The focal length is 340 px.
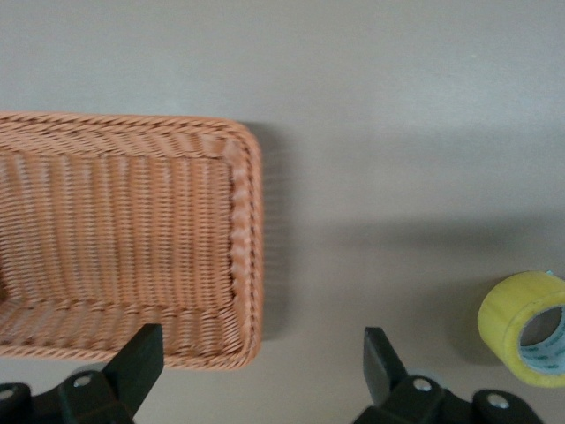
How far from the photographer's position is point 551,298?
0.330 metres

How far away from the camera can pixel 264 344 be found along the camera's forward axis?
0.404 meters

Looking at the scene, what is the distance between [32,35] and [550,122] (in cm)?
52.0

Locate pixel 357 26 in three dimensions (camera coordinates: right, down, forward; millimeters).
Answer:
(69, -180, 323)

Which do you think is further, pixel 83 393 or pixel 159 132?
pixel 159 132

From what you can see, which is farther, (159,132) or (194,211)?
(194,211)

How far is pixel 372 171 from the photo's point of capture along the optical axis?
0.354 m

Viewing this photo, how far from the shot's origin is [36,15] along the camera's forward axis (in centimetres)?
33.1

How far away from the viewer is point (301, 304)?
39.0cm

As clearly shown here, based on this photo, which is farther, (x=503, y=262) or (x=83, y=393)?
(x=503, y=262)

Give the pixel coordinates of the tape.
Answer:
[527, 327]

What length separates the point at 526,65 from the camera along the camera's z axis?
1.069 feet

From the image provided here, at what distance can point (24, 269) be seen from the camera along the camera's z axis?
0.390 metres

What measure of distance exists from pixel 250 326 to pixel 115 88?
27.4 cm

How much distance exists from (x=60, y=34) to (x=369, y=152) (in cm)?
32.8

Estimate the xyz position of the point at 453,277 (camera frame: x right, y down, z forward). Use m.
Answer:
(0.187, 0.069, 0.378)

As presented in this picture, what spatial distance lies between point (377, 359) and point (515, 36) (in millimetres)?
347

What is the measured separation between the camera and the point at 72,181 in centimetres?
36.4
